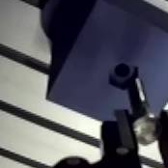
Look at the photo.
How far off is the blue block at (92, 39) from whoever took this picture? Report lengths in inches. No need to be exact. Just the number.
9
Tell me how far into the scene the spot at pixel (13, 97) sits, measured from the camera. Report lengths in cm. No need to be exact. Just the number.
32
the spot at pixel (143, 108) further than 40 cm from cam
no
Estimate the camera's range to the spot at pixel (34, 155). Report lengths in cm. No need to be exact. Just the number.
35
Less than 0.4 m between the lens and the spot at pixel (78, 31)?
yes
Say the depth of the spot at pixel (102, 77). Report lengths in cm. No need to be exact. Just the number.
23
